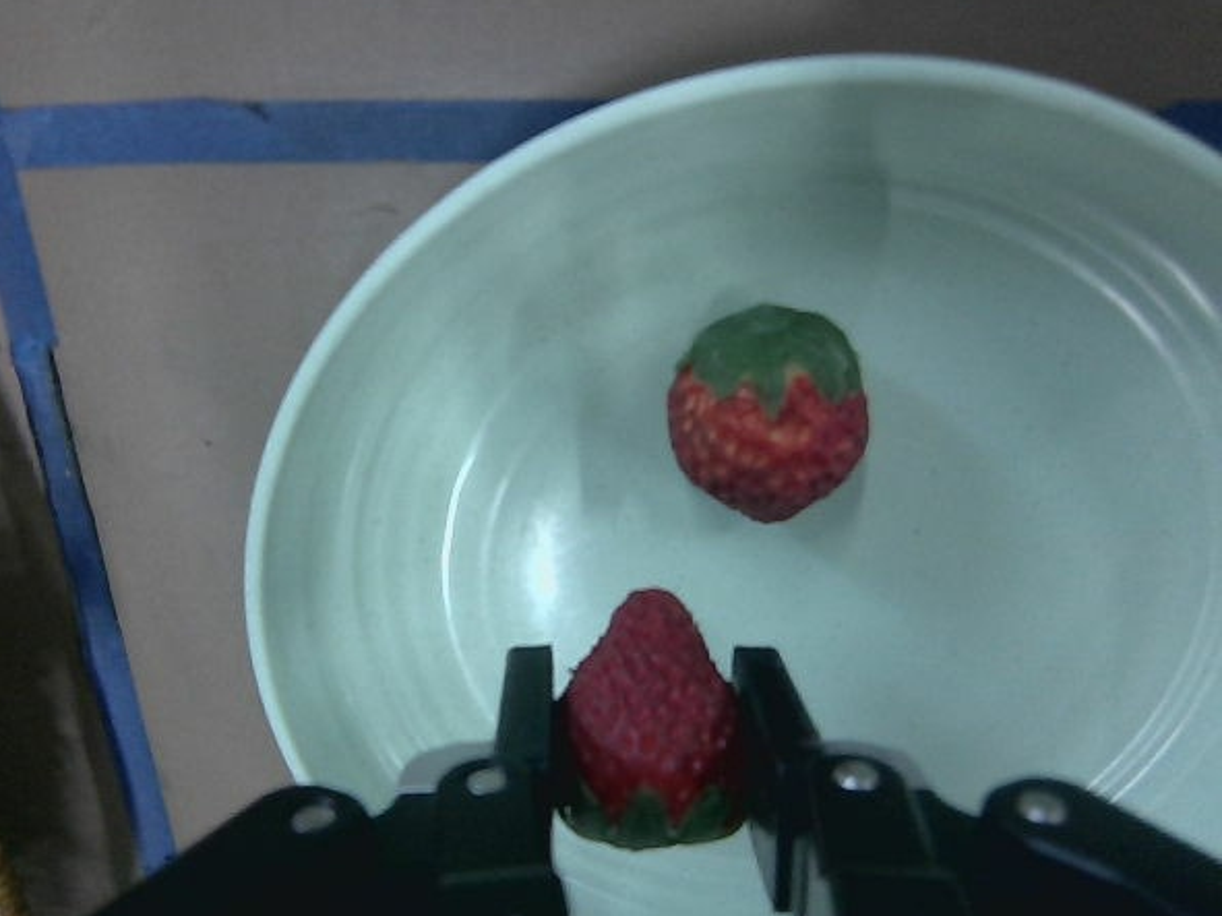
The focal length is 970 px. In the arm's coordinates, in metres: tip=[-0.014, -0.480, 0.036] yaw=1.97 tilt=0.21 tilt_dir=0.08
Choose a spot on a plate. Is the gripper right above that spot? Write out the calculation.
Plate: at (995, 611)
Going straight down, the gripper lands at: (646, 702)
Gap right in the picture ≈ 0.064 m
Gap up in the picture ≈ 0.001 m
Picture right, in the arm's axes = (cos(yaw), sin(yaw)) = (cos(1.97), sin(1.97)) = (-0.389, 0.921)
Picture up, in the arm's axes = (-sin(yaw), cos(yaw)) = (-0.921, -0.389)
Move = gap right · picture right + gap up · picture up = 0.064 · (-0.389, 0.921) + 0.001 · (-0.921, -0.389) = (-0.026, 0.059) m
Goal = tip + move = (-0.014, -0.480) + (-0.026, 0.059) = (-0.040, -0.421) m
Length of the move = √((-0.026)² + 0.059²) = 0.064 m
Lined up (within 0.02 m)? 0.064 ≥ 0.02, so no
